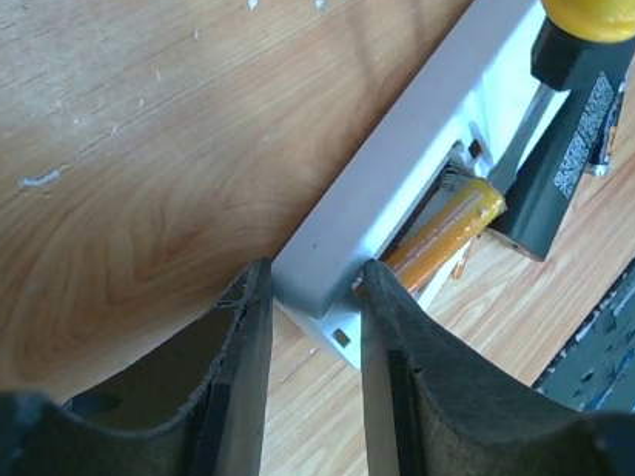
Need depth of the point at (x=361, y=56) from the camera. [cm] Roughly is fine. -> 15 centimetres
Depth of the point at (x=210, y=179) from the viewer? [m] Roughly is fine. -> 0.13 metres
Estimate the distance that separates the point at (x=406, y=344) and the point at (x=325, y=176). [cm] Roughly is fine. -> 7 centimetres
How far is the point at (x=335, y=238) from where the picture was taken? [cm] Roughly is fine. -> 15 centimetres
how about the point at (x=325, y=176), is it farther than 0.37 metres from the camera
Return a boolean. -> false
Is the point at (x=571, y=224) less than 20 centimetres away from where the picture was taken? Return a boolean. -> false
